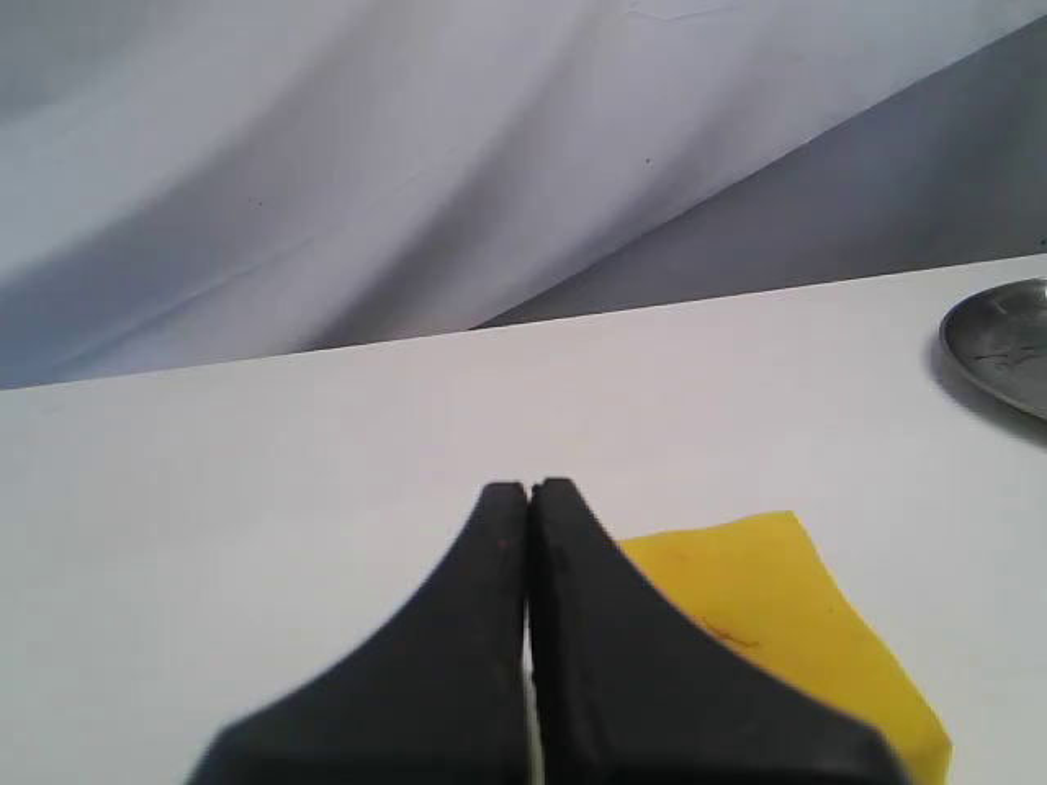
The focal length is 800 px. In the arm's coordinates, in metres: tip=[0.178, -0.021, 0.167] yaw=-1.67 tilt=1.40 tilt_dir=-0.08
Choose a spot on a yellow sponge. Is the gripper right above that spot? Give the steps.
Yellow sponge: at (769, 604)
Spot straight below the gripper: below the image
Gap right in the image ≈ 0.064 m
Gap up in the image ≈ 0.087 m
Image right, in the arm's axes = (cos(yaw), sin(yaw)) = (cos(-1.67), sin(-1.67)) = (-0.099, -0.995)
Image up, in the arm's axes = (-sin(yaw), cos(yaw)) = (0.995, -0.099)
Move = gap right · image right + gap up · image up = 0.064 · (-0.099, -0.995) + 0.087 · (0.995, -0.099) = (0.080, -0.072) m
New position = tip + move = (0.178, -0.021) + (0.080, -0.072) = (0.258, -0.093) m
Distance to move = √(0.080² + (-0.072)²) = 0.108 m
Lined up (within 0.02 m)? 0.108 ≥ 0.02, so no
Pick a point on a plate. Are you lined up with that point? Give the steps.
Plate: at (1008, 345)
Spot straight below the gripper: below the image
Gap right in the image ≈ 0.259 m
Gap up in the image ≈ 0.310 m
Image right, in the arm's axes = (cos(yaw), sin(yaw)) = (cos(-1.67), sin(-1.67)) = (-0.099, -0.995)
Image up, in the arm's axes = (-sin(yaw), cos(yaw)) = (0.995, -0.099)
Move = gap right · image right + gap up · image up = 0.259 · (-0.099, -0.995) + 0.310 · (0.995, -0.099) = (0.283, -0.288) m
New position = tip + move = (0.178, -0.021) + (0.283, -0.288) = (0.461, -0.309) m
Distance to move = √(0.283² + (-0.288)²) = 0.404 m
Lined up (within 0.02 m)? 0.404 ≥ 0.02, so no
